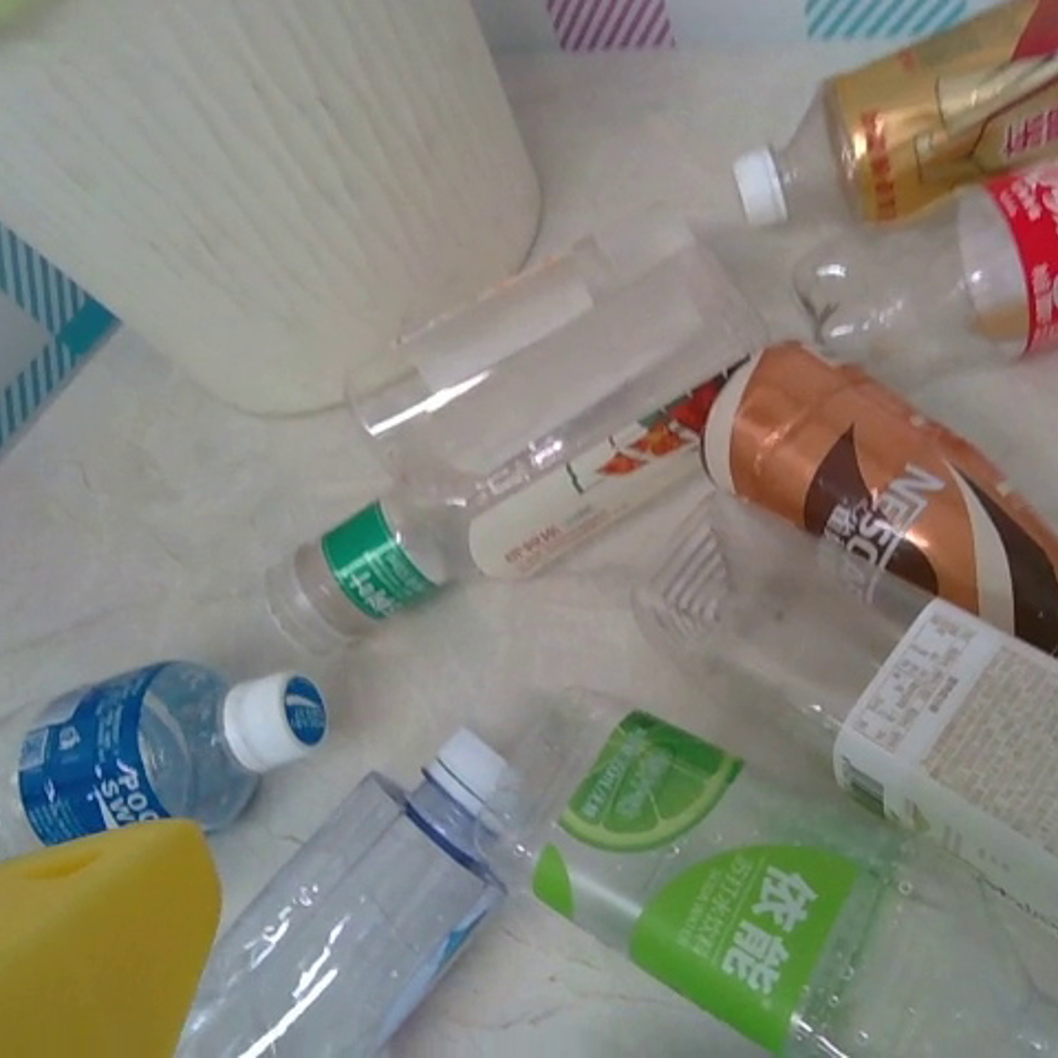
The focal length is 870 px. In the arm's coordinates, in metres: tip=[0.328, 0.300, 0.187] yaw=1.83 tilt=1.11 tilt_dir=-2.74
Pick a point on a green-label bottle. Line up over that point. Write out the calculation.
Green-label bottle: pixel (741, 940)
Where the gripper would land: (800, 1005)
Offset right in the picture: about -0.012 m
Offset up in the picture: about 0.014 m
Picture right, in the arm's axes = (cos(yaw), sin(yaw)) = (cos(1.83), sin(1.83)) = (-0.256, 0.967)
Picture up, in the arm's axes = (-sin(yaw), cos(yaw)) = (-0.967, -0.256)
Move = offset right * picture right + offset up * picture up = -0.012 * (-0.256, 0.967) + 0.014 * (-0.967, -0.256) = (-0.010, -0.015) m
Goal = tip + move = (0.328, 0.300) + (-0.010, -0.015) = (0.318, 0.285) m
Distance to move = sqrt((-0.010)^2 + (-0.015)^2) = 0.018 m
Lined up already (within 0.02 m)? 0.018 < 0.02, so yes
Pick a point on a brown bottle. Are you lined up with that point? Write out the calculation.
Brown bottle: pixel (926, 519)
Where the gripper would land: (800, 1005)
Offset right in the picture: about 0.048 m
Offset up in the picture: about 0.116 m
Picture right, in the arm's axes = (cos(yaw), sin(yaw)) = (cos(1.83), sin(1.83)) = (-0.256, 0.967)
Picture up, in the arm's axes = (-sin(yaw), cos(yaw)) = (-0.967, -0.256)
Move = offset right * picture right + offset up * picture up = 0.048 * (-0.256, 0.967) + 0.116 * (-0.967, -0.256) = (-0.124, 0.017) m
Goal = tip + move = (0.328, 0.300) + (-0.124, 0.017) = (0.204, 0.317) m
Distance to move = sqrt((-0.124)^2 + 0.017^2) = 0.125 m
Lined up (within 0.02 m)? 0.125 >= 0.02, so no
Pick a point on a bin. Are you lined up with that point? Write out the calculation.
Bin: pixel (265, 199)
Where the gripper would land: (800, 1005)
Offset right in the picture: about -0.164 m
Offset up in the picture: about 0.276 m
Picture right, in the arm's axes = (cos(yaw), sin(yaw)) = (cos(1.83), sin(1.83)) = (-0.256, 0.967)
Picture up, in the arm's axes = (-sin(yaw), cos(yaw)) = (-0.967, -0.256)
Move = offset right * picture right + offset up * picture up = -0.164 * (-0.256, 0.967) + 0.276 * (-0.967, -0.256) = (-0.225, -0.229) m
Goal = tip + move = (0.328, 0.300) + (-0.225, -0.229) = (0.103, 0.071) m
Distance to move = sqrt((-0.225)^2 + (-0.229)^2) = 0.321 m
Lined up (within 0.02 m)? 0.321 >= 0.02, so no
